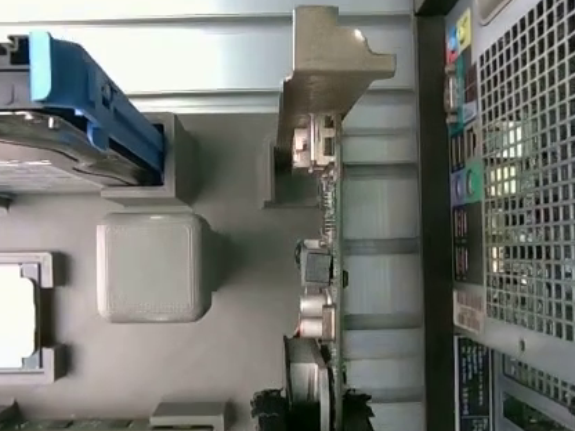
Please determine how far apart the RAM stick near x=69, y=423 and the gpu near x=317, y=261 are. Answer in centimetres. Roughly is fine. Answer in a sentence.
The Euclidean distance from the RAM stick near x=69, y=423 to the gpu near x=317, y=261 measures 19 centimetres.
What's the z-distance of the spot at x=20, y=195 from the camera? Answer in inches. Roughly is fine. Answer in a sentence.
The spot at x=20, y=195 sits 11 inches from the camera.
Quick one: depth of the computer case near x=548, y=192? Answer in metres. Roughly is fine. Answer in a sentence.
From the viewpoint of this photo, the computer case near x=548, y=192 is 0.18 metres away.
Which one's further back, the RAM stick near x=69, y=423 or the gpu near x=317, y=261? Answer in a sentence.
As for the RAM stick near x=69, y=423 and the gpu near x=317, y=261, the farther away is the RAM stick.
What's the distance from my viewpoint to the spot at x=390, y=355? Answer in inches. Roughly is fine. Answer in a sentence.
From where the picture was taken, the spot at x=390, y=355 is about 11 inches away.
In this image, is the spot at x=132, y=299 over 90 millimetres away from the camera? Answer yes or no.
Yes
